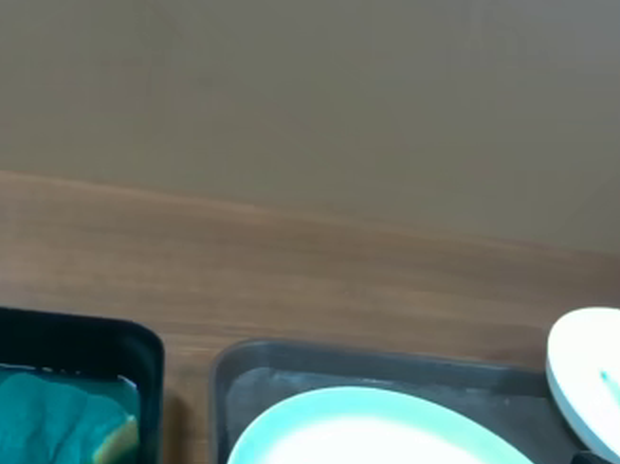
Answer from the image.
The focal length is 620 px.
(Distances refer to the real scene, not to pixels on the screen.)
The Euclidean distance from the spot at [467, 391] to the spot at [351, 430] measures 4.4 inches.
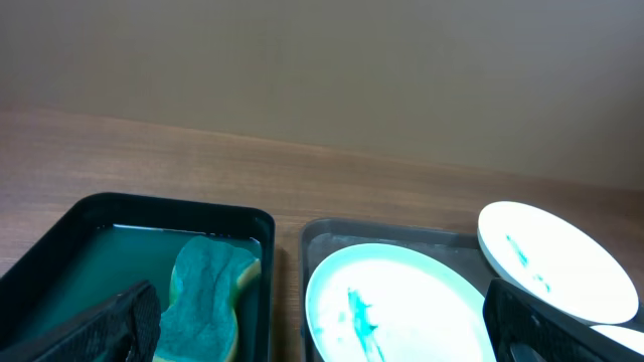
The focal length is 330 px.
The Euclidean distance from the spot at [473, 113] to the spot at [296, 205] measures 16.1 inches.
